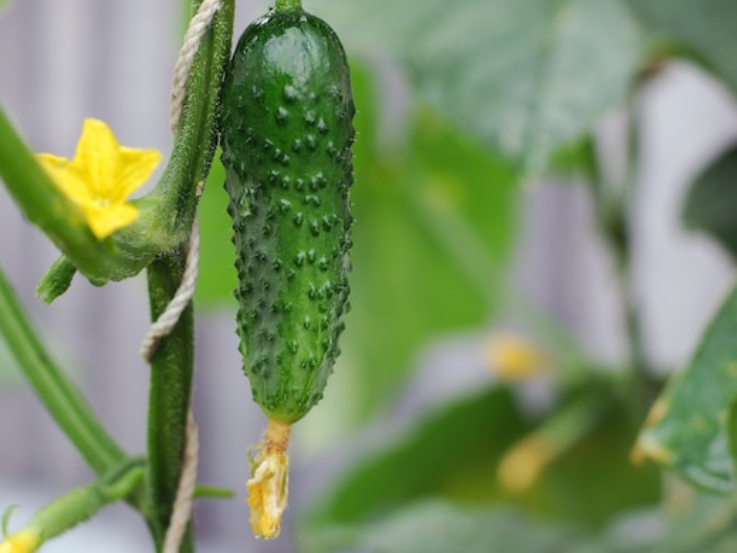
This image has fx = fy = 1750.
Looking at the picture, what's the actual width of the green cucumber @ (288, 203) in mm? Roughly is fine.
30 millimeters.
